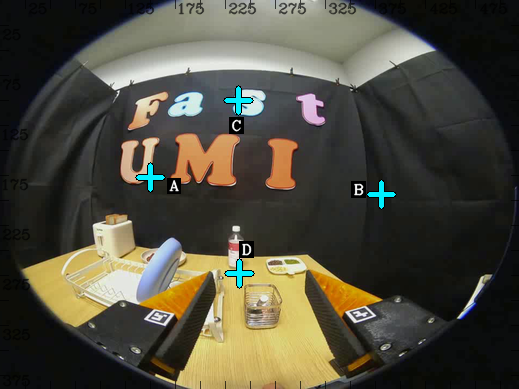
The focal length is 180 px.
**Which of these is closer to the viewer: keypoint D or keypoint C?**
keypoint D

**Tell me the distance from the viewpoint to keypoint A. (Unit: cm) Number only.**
84

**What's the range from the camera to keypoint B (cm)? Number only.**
76

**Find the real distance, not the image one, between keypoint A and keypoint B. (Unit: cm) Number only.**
124

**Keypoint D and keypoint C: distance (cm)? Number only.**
102

